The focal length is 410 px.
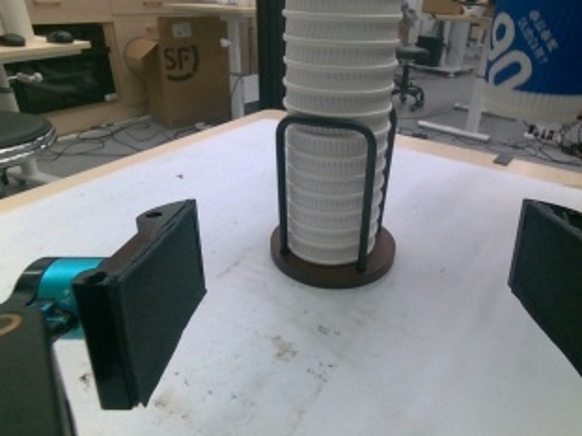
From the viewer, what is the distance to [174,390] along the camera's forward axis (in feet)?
0.773

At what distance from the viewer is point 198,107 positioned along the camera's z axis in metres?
2.646

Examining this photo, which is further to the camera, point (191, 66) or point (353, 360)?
point (191, 66)

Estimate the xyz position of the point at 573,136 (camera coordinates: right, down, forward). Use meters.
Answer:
(1.800, -0.518, 2.437)

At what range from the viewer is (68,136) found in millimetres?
2478

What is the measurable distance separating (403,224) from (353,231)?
4.66 inches

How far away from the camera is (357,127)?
25.6 centimetres

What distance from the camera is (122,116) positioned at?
8.945 feet

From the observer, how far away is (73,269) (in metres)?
0.083

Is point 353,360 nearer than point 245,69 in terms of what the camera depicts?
Yes

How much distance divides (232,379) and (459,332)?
0.154m

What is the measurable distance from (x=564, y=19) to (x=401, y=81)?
325.3 centimetres

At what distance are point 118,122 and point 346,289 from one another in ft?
9.053

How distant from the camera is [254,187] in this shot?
18.54 inches

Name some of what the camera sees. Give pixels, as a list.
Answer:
- wire holder (331, 204)

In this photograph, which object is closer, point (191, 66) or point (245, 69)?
point (245, 69)

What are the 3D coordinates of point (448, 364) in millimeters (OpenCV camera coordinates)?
(100, 92, 248)

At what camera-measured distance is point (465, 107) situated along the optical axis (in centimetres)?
315.9
